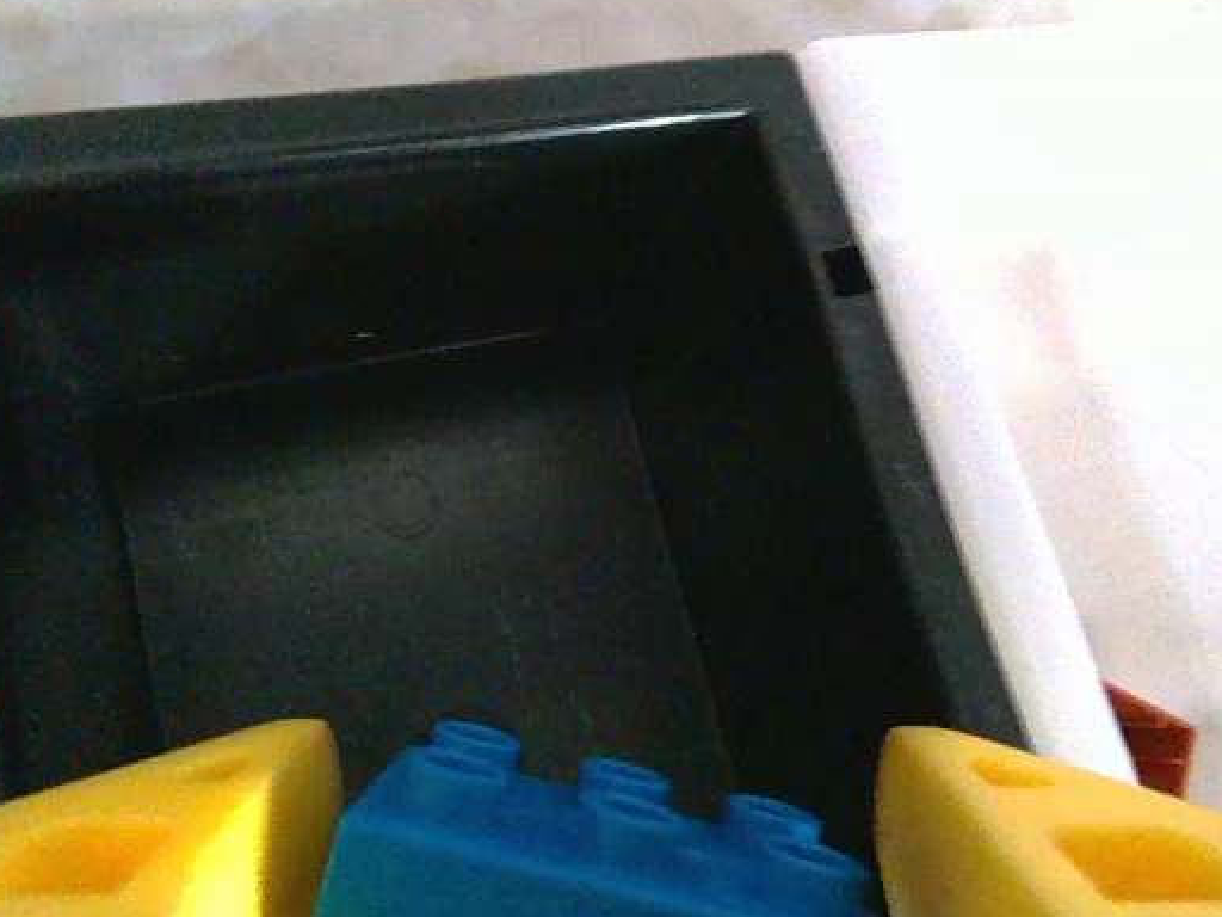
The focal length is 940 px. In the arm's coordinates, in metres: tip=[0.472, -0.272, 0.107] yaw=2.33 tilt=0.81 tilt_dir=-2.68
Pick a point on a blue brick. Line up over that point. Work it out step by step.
Blue brick: pixel (480, 877)
Going straight down, the gripper lands at: (608, 773)
Offset right in the image ≈ -0.016 m
Offset up in the image ≈ -0.007 m
Image right, in the arm's axes = (cos(yaw), sin(yaw)) = (cos(2.33), sin(2.33)) = (-0.688, 0.725)
Image up, in the arm's axes = (-sin(yaw), cos(yaw)) = (-0.725, -0.688)
Move = offset right × image right + offset up × image up = -0.016 × (-0.688, 0.725) + (-0.007) × (-0.725, -0.688) = (0.016, -0.007) m
New position = tip + move = (0.472, -0.272) + (0.016, -0.007) = (0.488, -0.279) m
Length of the move = √(0.016² + (-0.007)²) = 0.017 m
Already lined up (within 0.02 m)? 0.017 < 0.02, so yes
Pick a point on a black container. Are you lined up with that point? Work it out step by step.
Black container: pixel (380, 411)
Going straight down, the gripper lands at: (608, 773)
Offset right in the image ≈ -0.021 m
Offset up in the image ≈ 0.062 m
Image right, in the arm's axes = (cos(yaw), sin(yaw)) = (cos(2.33), sin(2.33)) = (-0.688, 0.725)
Image up, in the arm's axes = (-sin(yaw), cos(yaw)) = (-0.725, -0.688)
Move = offset right × image right + offset up × image up = -0.021 × (-0.688, 0.725) + 0.062 × (-0.725, -0.688) = (-0.031, -0.058) m
New position = tip + move = (0.472, -0.272) + (-0.031, -0.058) = (0.441, -0.330) m
Length of the move = √((-0.031)² + (-0.058)²) = 0.066 m
Lined up (within 0.02 m)? 0.066 ≥ 0.02, so no
